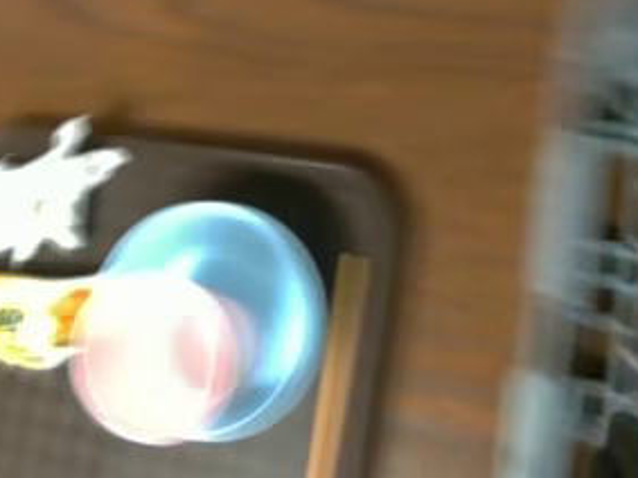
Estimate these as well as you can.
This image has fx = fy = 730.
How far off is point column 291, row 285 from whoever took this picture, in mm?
374 millimeters
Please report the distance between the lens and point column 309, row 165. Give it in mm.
418 millimeters
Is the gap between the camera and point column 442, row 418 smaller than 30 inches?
Yes
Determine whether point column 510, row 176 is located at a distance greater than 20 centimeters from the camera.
Yes
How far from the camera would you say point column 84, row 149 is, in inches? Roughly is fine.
18 inches
